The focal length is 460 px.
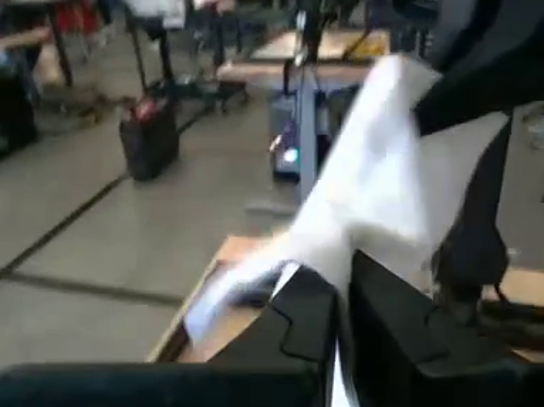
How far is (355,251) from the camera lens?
0.330 ft

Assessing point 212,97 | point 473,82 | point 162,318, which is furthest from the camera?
point 212,97

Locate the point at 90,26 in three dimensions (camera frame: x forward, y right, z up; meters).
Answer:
(4.448, -1.738, 1.705)

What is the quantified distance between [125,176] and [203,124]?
981 mm

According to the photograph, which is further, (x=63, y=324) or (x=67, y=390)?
(x=63, y=324)

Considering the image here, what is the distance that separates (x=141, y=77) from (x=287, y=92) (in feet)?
7.560

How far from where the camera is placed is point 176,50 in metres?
4.182

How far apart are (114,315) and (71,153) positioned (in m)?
2.059

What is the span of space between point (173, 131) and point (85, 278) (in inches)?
52.74

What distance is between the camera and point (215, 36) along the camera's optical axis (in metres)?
3.922

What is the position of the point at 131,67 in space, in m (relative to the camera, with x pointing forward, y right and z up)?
(4.641, -1.400, 1.367)

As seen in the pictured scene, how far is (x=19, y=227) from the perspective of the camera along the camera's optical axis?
9.169 feet

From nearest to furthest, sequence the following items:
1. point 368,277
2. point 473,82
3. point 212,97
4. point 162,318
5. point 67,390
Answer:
point 67,390 < point 368,277 < point 473,82 < point 162,318 < point 212,97

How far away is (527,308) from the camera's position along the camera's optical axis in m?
0.657

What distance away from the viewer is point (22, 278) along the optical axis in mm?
2353

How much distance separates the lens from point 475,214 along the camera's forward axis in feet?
1.769

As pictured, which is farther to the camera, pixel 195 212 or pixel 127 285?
pixel 195 212

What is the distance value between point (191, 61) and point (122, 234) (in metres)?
2.115

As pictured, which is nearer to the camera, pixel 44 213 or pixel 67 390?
pixel 67 390

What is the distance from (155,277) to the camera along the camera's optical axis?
2.275 meters

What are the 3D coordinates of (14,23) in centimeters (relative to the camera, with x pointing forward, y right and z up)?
(402.0, -221.0, 155.7)

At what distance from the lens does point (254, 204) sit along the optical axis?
2770mm

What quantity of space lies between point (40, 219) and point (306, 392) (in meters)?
3.148
